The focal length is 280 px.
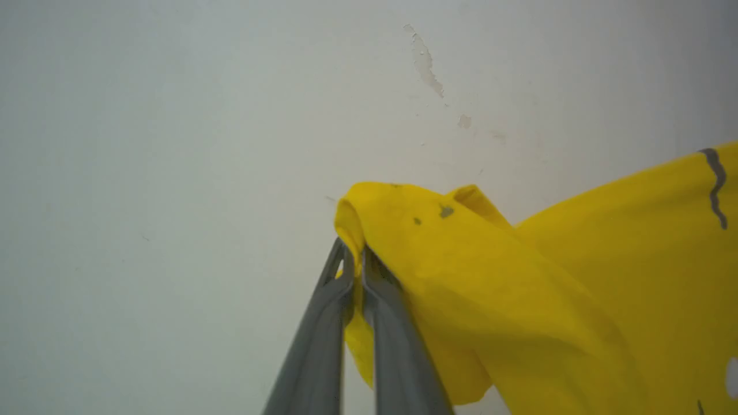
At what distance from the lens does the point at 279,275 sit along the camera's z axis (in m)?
0.31

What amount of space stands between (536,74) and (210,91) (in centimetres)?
33.4

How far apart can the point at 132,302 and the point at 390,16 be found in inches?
15.83

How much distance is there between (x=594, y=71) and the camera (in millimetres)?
313

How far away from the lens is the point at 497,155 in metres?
0.30

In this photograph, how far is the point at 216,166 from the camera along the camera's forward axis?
0.946 feet

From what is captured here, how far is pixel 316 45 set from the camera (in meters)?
0.28

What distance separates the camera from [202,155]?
0.939 feet

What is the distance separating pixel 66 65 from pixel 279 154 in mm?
231

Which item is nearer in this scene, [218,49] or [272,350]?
[218,49]

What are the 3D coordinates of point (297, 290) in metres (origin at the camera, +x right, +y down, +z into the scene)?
(-0.077, 0.099, 0.315)

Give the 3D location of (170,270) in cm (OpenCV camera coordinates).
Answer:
(-21.0, 7.4, 30.0)

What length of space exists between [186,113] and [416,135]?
0.23 m

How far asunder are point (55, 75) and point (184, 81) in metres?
0.13

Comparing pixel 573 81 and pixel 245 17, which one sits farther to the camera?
pixel 573 81

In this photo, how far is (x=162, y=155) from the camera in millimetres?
284

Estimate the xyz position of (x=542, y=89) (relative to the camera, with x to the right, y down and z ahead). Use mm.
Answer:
(187, -119, 300)

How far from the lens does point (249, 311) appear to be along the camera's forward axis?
314mm

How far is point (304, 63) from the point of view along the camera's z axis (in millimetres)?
278

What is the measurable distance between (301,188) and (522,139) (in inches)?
9.47
